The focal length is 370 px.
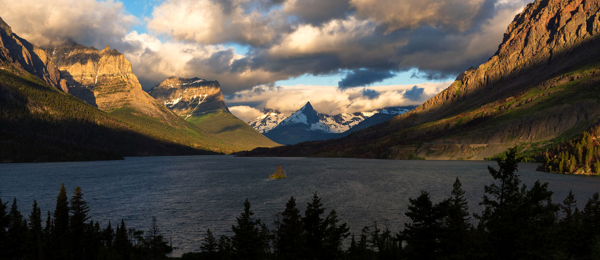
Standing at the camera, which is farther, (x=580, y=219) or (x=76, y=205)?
(x=76, y=205)

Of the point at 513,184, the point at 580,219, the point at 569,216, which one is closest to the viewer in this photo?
the point at 513,184

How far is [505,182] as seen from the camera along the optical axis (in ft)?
112

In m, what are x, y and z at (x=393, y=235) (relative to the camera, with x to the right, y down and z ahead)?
(17.51, 19.76, 69.75)

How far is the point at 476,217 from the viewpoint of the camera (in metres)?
35.4

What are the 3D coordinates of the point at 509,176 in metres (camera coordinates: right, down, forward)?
(19.39, 4.30, 34.53)

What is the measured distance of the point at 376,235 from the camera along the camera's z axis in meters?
63.8

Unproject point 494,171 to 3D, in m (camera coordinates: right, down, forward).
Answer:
(17.37, 3.69, 33.31)

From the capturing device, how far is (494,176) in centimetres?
3431

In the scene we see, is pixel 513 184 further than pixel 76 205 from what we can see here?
No

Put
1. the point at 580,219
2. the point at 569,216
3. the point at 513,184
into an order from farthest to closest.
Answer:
the point at 569,216
the point at 580,219
the point at 513,184

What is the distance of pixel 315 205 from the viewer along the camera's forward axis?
4128 cm

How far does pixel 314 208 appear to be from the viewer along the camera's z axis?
1617 inches

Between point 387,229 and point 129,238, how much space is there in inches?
2047

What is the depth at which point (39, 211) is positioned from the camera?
6638 centimetres

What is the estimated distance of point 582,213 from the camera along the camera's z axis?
6178cm

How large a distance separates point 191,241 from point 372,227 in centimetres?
3706

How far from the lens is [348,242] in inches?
2751

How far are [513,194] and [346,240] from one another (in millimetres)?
44011

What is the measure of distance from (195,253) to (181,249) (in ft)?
22.4

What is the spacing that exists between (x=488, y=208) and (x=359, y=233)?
40.6 metres

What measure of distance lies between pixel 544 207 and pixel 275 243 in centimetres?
4685
